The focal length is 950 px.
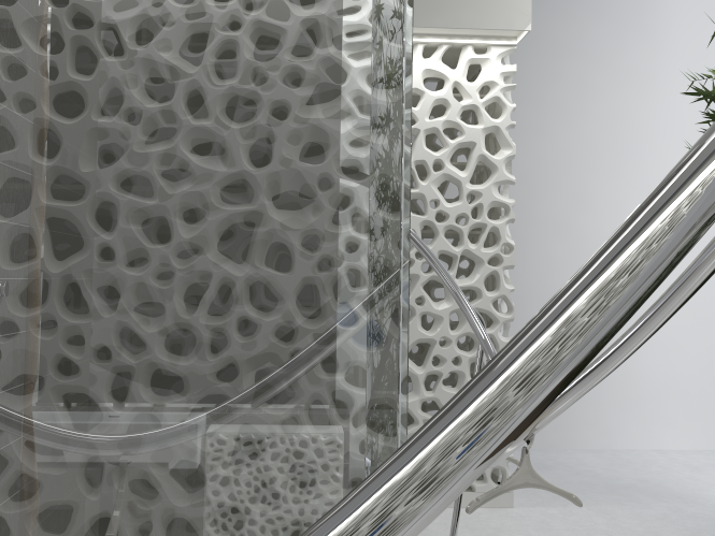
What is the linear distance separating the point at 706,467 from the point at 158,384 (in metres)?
7.21

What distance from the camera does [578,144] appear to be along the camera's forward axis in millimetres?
8786

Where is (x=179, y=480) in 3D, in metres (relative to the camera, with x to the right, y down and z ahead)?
(-0.31, 0.37, 1.67)

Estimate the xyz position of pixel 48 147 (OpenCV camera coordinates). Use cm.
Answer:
(-54, -21, 167)

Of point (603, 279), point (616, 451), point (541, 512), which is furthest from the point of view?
point (616, 451)

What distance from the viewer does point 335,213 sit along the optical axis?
1.70 metres

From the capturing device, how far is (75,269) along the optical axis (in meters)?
1.67

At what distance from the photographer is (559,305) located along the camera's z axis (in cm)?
79

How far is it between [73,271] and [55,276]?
0.11 feet

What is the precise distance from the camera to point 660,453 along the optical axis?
28.1 ft

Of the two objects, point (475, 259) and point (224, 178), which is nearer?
point (224, 178)

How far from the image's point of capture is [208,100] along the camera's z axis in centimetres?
169

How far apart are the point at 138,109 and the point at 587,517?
5248mm

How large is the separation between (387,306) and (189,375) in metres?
0.37

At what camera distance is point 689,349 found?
8.82 meters

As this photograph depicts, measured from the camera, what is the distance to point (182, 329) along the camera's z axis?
66.1 inches

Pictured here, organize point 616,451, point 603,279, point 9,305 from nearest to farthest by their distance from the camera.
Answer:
point 603,279 → point 9,305 → point 616,451

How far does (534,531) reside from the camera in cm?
584

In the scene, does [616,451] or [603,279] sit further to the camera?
[616,451]

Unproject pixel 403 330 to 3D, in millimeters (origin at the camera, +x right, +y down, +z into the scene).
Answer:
(82, 110, 1701)

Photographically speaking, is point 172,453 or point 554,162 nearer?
point 172,453

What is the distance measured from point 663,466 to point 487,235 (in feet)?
8.96

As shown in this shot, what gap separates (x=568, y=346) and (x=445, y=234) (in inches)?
238
